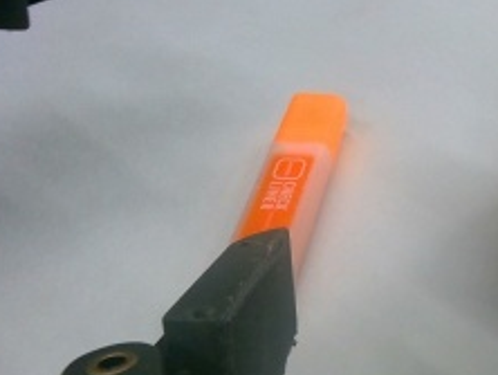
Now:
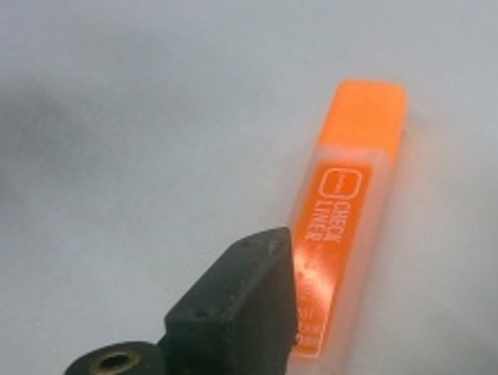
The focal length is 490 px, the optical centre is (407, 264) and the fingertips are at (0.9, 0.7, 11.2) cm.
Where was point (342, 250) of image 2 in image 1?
[287, 217]
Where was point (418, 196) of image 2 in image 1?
[354, 181]
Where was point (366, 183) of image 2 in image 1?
[309, 168]
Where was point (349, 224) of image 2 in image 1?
[293, 199]
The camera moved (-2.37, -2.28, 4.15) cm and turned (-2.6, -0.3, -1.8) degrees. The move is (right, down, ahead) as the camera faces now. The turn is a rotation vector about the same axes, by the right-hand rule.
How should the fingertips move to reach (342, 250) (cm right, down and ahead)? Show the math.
Match in image 1: (287, 217)
Lens distortion: small
With the camera's turn undone = (287, 217) rotated by (2.6, 0.3, 1.8) degrees = (291, 191)
Shift in y = 191 − 250 = -59 px
Pixels from centre = 191 − 264 = -73 px
Depth = (focal length × move down − pixels from centre × move ahead) / shift = (490 × (-2.28) − (-73) × 4.15) / (-59) = (-1117.2 − (-302.95)) / (-59) = -814.25 / (-59) = 13.8 cm
Right of the camera = (x − centre x) × depth / focal length = (342 − 407) × 13.8 / 490 = -1.8 cm
Down from the camera = (y − centre y) × depth / focal length = (250 − 264) × 13.8 / 490 = -0.4 cm
From the fingertips = (right, down, depth) − fingertips = (-1.8, -0.4, 13.8) − (0.9, 0.7, 11.2) = (-2.7, -1.1, 2.6) cm
Would the fingertips close on that exact spot? no
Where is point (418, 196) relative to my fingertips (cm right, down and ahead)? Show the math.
Match in image 1: (354, 181)
Lens distortion: small
With the camera's turn undone = (354, 181) rotated by (2.6, 0.3, 1.8) degrees = (359, 156)
Shift in x = 359 − 418 = -59 px
Pixels from centre = 359 − 407 = -48 px
Depth = (focal length × move right − pixels from centre × move ahead) / shift = (490 × (-2.37) − (-48) × 4.15) / (-59) = (-1161.3 − (-199.2)) / (-59) = -962.1 / (-59) = 16.3 cm
Right of the camera = (x − centre x) × depth / focal length = (418 − 407) × 16.3 / 490 = 0.4 cm
Down from the camera = (y − centre y) × depth / focal length = (196 − 264) × 16.3 / 490 = -2.3 cm
From the fingertips = (right, down, depth) − fingertips = (0.4, -2.3, 16.3) − (0.9, 0.7, 11.2) = (-0.5, -3.0, 5.1) cm
Would the fingertips close on that exact spot? no
